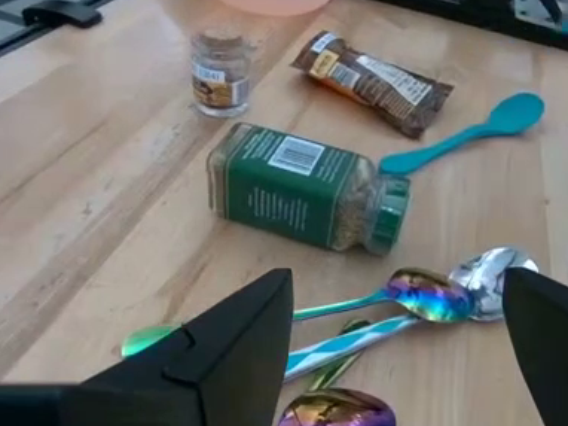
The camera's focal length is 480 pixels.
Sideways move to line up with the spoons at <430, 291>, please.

2.9 cm to the right

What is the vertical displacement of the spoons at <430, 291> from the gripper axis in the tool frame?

6.8 cm down

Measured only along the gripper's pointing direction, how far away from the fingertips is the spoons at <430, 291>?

11.2 cm

